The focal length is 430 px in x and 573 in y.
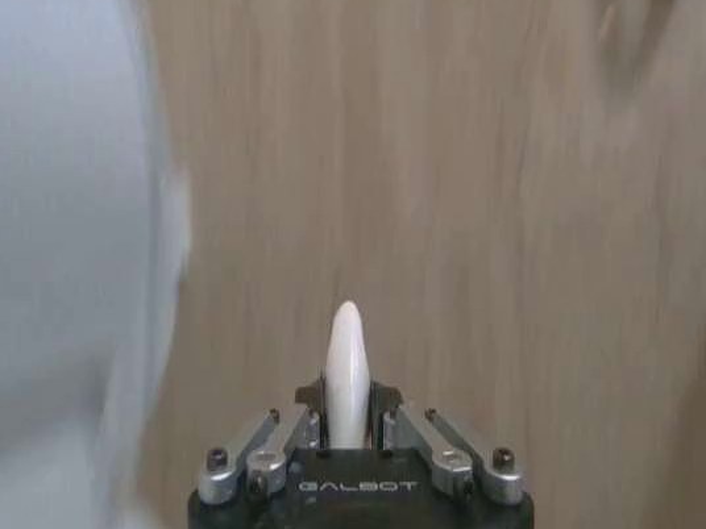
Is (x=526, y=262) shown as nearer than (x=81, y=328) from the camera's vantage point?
No

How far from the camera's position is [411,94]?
0.425m

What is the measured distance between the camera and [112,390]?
0.198 metres

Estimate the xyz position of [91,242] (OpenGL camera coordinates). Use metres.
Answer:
(-0.116, 0.007, -0.182)

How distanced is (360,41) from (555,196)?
0.729ft

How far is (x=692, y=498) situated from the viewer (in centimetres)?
37.0

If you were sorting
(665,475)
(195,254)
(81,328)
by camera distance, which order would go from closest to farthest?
(81,328) < (665,475) < (195,254)

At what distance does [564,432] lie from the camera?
1.259 ft

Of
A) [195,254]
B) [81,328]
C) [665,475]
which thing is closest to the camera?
[81,328]

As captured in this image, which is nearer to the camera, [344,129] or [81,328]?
[81,328]

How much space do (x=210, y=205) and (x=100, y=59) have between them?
340 millimetres

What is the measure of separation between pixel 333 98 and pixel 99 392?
332mm

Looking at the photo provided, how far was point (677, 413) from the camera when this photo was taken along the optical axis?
0.378 metres

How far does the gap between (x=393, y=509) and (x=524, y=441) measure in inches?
12.52

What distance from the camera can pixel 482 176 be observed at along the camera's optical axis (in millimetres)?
400

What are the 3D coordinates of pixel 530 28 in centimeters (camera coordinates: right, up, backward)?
(15.6, 15.7, -38.6)

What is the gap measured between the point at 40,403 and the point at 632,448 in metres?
0.429

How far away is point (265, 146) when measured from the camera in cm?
48.9

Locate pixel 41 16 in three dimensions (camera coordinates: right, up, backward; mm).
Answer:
(-129, 77, -169)

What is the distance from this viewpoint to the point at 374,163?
0.437 m

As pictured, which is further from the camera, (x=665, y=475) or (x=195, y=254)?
(x=195, y=254)

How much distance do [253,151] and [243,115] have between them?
0.125 ft

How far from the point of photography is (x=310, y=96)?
1.532 feet
